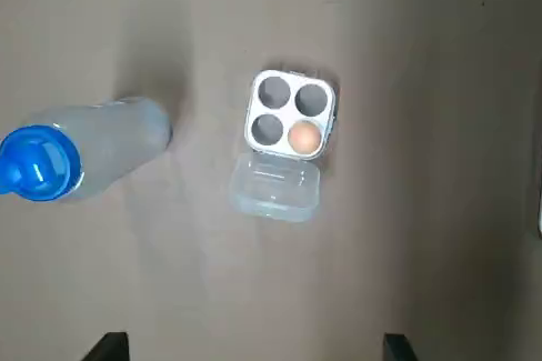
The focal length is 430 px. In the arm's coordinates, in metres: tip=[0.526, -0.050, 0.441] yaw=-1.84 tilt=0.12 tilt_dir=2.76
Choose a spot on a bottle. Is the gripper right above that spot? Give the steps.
Bottle: pixel (69, 152)
Where the gripper would land: (285, 159)
Error right in the picture ~ -0.176 m
Error up in the picture ~ 0.039 m
Picture right, in the arm's axes = (cos(yaw), sin(yaw)) = (cos(-1.84), sin(-1.84)) = (-0.266, -0.964)
Picture up, in the arm's axes = (-sin(yaw), cos(yaw)) = (0.964, -0.266)
Move = error right * picture right + error up * picture up = -0.176 * (-0.266, -0.964) + 0.039 * (0.964, -0.266) = (0.084, 0.159) m
Goal = tip + move = (0.526, -0.050) + (0.084, 0.159) = (0.610, 0.109) m
Distance to move = sqrt(0.084**2 + 0.159**2) = 0.180 m
Lined up (within 0.02 m)? 0.180 >= 0.02, so no
